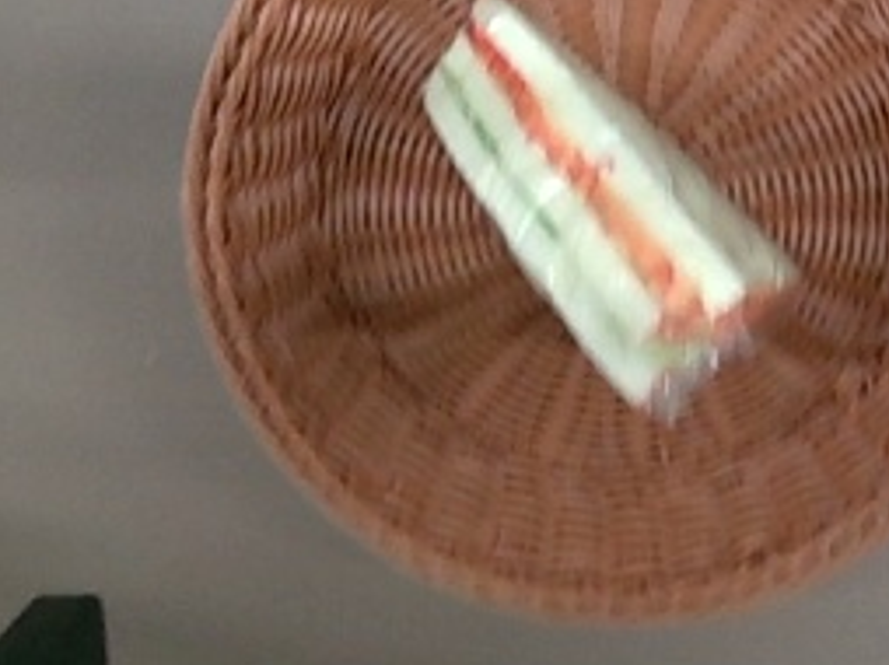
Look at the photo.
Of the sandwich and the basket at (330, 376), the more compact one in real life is the sandwich.
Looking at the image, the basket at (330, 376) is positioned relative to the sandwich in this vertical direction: down.
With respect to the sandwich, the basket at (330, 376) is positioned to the left in the frame.
